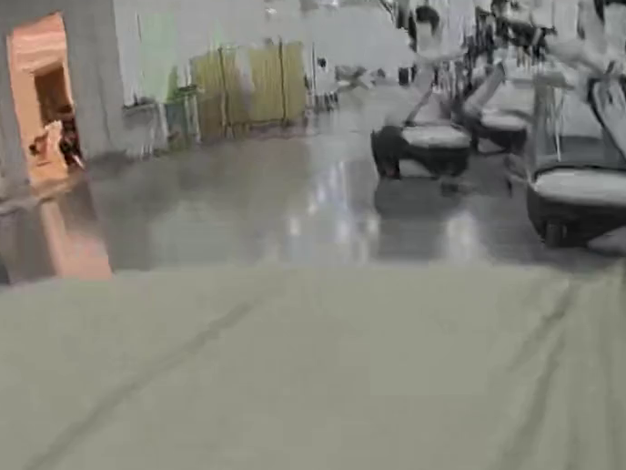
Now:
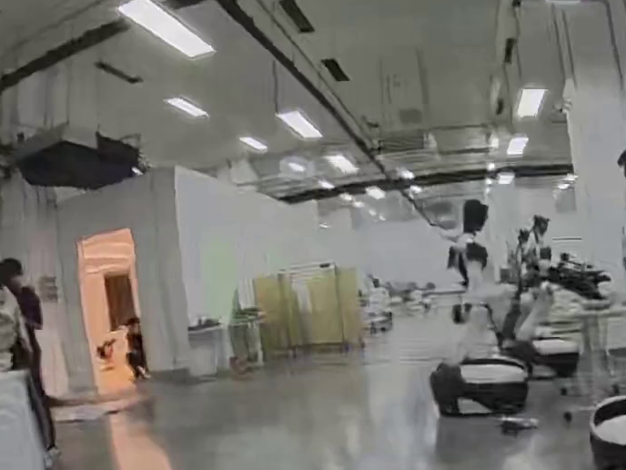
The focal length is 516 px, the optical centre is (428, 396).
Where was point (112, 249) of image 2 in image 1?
[43, 40]
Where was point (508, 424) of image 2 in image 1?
[448, 185]
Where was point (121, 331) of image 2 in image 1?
[54, 123]
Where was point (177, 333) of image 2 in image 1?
[112, 116]
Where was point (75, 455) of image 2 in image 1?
[9, 242]
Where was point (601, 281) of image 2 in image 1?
[548, 34]
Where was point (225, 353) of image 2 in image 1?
[161, 132]
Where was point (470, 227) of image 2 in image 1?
out of view
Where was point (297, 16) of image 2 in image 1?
out of view
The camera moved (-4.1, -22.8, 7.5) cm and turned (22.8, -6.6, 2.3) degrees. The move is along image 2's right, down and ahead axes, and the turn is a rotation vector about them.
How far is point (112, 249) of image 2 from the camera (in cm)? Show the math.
In image 1: (43, 40)
Lens distortion: too large to triangulate
Depth by eye ≈ 680.1 cm
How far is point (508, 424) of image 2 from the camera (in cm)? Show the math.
In image 1: (448, 185)
Lens distortion: too large to triangulate
Depth by eye ≈ 334.9 cm
